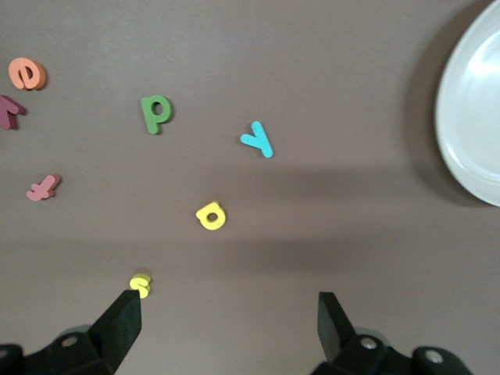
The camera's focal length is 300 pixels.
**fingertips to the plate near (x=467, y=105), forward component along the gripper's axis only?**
5 inches

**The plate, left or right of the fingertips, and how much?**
8 inches to the right

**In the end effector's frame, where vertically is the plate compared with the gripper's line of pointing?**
5 inches up

